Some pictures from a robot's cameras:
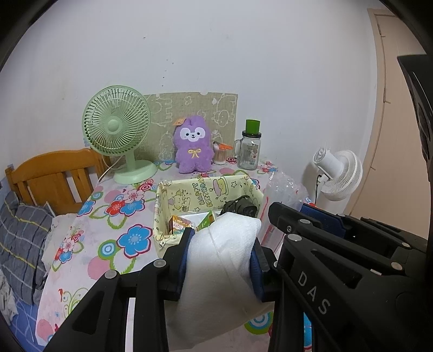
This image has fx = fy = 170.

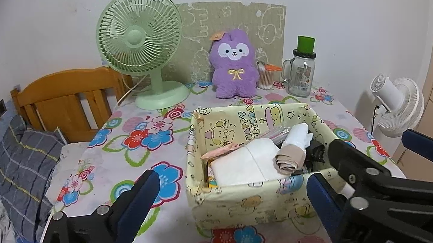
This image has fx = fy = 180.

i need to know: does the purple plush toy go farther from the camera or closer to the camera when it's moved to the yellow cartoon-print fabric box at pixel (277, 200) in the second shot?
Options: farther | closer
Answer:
closer
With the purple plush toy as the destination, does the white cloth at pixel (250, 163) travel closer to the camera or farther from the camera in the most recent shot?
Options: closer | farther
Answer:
farther
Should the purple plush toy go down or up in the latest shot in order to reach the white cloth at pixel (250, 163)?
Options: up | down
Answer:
down
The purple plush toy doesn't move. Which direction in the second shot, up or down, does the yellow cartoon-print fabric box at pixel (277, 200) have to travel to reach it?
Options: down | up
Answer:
up
